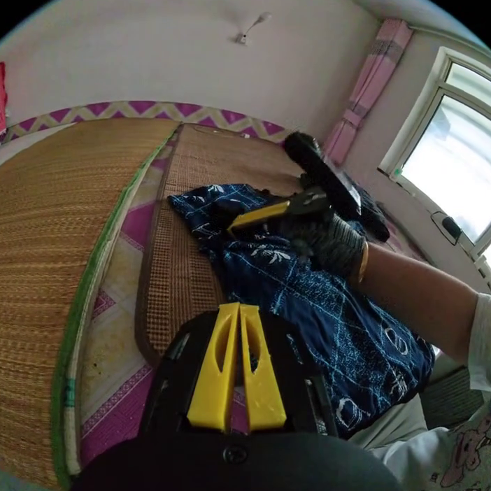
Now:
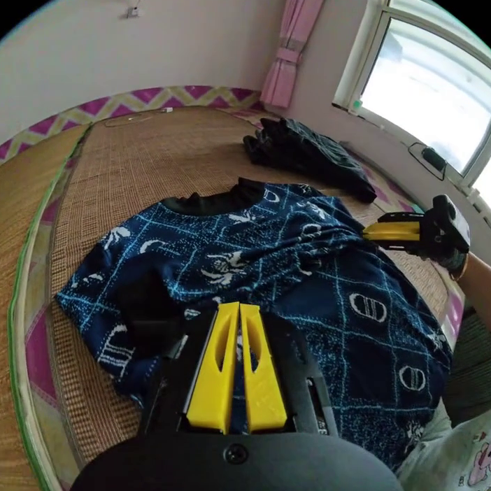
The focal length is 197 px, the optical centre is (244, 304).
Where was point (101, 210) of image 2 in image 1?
[201, 175]
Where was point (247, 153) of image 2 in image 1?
[300, 184]
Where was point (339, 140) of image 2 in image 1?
[376, 199]
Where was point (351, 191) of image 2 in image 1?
[370, 229]
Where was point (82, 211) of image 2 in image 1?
[187, 171]
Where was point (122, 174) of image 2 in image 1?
[214, 164]
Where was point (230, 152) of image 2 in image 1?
[289, 180]
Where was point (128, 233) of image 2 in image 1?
[222, 191]
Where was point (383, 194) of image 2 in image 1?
[398, 243]
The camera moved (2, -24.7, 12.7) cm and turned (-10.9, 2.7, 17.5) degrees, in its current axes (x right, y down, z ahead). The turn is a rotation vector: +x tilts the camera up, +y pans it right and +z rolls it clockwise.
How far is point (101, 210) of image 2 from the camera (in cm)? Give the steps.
Same point in image 1: (201, 175)
Lens distortion: too large to triangulate
Depth: about 35.0 cm
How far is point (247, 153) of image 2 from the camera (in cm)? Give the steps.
Same point in image 1: (300, 184)
Lens distortion: too large to triangulate
Depth: about 61.6 cm
